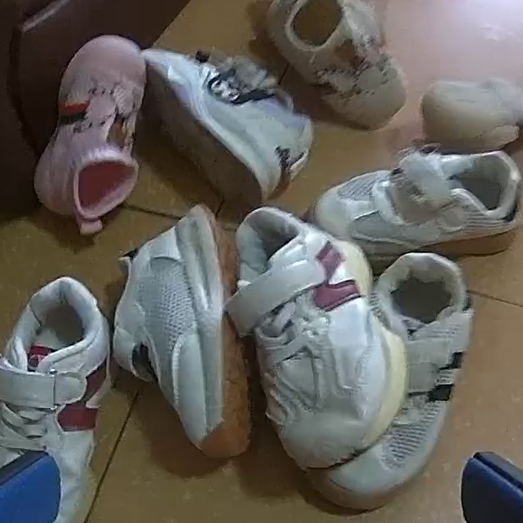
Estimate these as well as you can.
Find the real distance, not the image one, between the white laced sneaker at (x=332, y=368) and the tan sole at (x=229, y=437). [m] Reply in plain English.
distance from the white laced sneaker at (x=332, y=368) to the tan sole at (x=229, y=437) is roughly 0.067 m
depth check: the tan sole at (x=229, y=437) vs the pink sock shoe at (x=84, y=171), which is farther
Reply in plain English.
Given the tan sole at (x=229, y=437) and the pink sock shoe at (x=84, y=171), the farther one from the lens is the pink sock shoe.
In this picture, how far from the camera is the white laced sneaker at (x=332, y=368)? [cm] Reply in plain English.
From the viewpoint of this photo, the white laced sneaker at (x=332, y=368) is 31.6 cm away.
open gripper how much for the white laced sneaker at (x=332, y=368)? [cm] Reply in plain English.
The width of the white laced sneaker at (x=332, y=368) is 6.6 cm.
